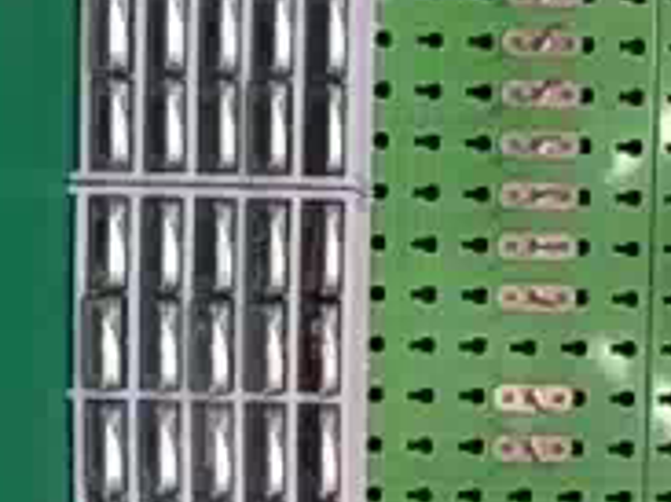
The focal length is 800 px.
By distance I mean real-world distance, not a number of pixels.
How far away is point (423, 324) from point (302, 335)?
0.18 metres

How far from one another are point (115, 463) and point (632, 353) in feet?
1.58

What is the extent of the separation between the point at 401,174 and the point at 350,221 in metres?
0.15

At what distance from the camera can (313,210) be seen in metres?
0.64

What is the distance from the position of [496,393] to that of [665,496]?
0.20m

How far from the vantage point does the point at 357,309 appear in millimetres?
688

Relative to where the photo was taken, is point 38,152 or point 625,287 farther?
point 625,287

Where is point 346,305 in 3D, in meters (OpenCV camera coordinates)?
(0.011, 0.044, 0.639)

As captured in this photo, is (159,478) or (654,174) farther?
(654,174)

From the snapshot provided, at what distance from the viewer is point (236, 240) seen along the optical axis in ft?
2.10

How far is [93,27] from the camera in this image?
2.157 feet

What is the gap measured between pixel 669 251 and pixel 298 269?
375 millimetres

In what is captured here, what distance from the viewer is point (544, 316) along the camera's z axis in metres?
0.76

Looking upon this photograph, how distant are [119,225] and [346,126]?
7.65 inches

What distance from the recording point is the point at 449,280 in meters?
0.77

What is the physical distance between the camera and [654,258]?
2.443 ft

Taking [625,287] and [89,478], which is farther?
[625,287]

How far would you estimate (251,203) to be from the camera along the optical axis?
25.27 inches

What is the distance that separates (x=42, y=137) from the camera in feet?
2.02

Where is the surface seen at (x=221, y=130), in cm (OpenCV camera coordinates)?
(-8.6, -9.5, 64.4)

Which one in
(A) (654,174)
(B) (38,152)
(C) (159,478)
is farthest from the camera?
(A) (654,174)

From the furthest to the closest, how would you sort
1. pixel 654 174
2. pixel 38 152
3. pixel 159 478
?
pixel 654 174
pixel 159 478
pixel 38 152

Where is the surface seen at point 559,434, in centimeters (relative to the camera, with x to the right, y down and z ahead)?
(22.1, 18.2, 75.9)
